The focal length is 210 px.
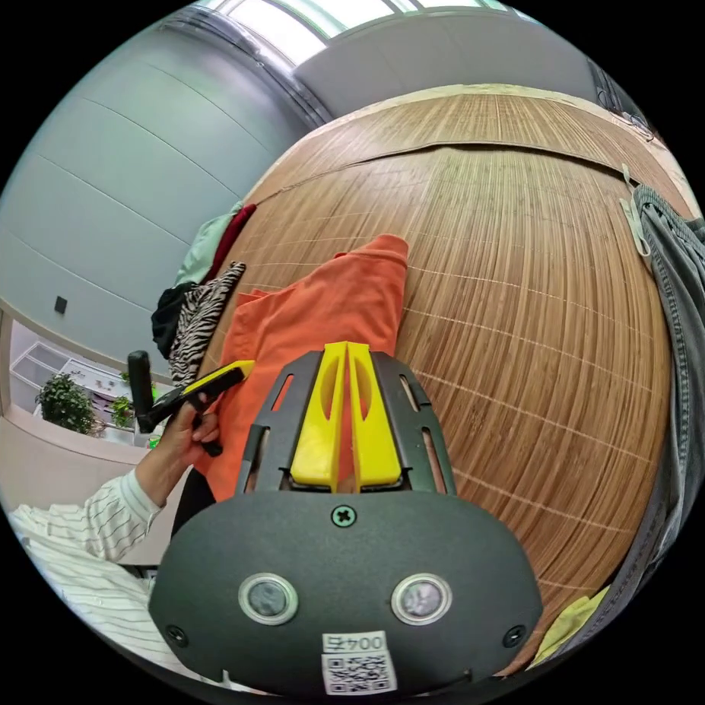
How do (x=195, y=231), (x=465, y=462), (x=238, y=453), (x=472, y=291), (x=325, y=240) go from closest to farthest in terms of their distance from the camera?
(x=465, y=462), (x=472, y=291), (x=238, y=453), (x=325, y=240), (x=195, y=231)

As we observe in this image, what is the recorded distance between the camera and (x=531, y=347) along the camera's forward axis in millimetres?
143

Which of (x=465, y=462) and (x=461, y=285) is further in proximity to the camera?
(x=461, y=285)

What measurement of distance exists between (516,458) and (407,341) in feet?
0.478

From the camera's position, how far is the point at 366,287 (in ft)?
0.692

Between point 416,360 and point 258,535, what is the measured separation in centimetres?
18.3

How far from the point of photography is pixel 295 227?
0.404 metres

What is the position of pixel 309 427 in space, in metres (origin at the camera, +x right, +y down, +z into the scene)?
(-0.016, 0.027, 0.073)

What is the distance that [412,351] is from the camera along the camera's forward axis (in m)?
0.200

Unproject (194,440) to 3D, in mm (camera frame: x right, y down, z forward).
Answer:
(-231, 128, 241)

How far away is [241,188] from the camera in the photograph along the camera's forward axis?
1193 mm

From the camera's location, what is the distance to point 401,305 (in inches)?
7.50

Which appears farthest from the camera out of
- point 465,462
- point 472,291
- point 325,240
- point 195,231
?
point 195,231

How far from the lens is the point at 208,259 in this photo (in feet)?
1.951

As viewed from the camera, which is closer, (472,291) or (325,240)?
(472,291)

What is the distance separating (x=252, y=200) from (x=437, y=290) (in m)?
0.933

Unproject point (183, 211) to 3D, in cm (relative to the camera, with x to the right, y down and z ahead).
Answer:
(-113.2, -95.6, 95.2)

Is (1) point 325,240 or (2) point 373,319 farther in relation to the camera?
(1) point 325,240

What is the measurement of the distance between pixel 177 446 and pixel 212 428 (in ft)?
0.202

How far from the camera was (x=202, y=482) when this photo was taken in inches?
11.89

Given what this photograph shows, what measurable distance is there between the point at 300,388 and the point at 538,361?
0.609 feet

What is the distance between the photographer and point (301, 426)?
0.073 meters

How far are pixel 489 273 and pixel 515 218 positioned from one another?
0.095 metres
